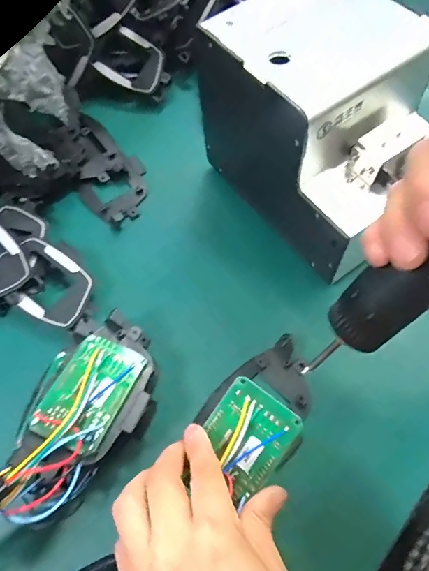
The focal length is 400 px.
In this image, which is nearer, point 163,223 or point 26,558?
point 26,558

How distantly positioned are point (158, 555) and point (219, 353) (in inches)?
6.47

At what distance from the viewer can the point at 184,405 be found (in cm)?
31.7

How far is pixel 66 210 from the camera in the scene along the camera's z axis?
1.321ft

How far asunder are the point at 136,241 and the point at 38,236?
89 millimetres

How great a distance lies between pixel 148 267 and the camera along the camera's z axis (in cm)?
36.6

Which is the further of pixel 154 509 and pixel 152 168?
pixel 152 168

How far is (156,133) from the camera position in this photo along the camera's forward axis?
0.442 meters

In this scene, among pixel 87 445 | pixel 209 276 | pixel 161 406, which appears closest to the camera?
pixel 87 445

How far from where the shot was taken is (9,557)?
0.275m

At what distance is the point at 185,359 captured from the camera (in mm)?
331

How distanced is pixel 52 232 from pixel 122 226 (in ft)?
0.223

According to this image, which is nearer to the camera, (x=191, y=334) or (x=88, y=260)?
(x=191, y=334)

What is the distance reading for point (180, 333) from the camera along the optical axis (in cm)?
34.0

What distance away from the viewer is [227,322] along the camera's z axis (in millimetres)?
344

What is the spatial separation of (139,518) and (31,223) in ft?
0.931

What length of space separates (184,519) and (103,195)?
312 mm

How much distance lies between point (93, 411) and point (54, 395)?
0.099 feet

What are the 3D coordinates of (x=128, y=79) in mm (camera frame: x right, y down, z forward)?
(-99, -235, 459)

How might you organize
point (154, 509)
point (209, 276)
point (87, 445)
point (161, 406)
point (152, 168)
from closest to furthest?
point (154, 509), point (87, 445), point (161, 406), point (209, 276), point (152, 168)

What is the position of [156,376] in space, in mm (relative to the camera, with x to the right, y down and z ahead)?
(-46, 73, 324)

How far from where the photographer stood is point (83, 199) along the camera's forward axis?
408mm

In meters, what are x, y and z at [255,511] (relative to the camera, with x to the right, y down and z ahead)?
(0.023, 0.129, 0.229)
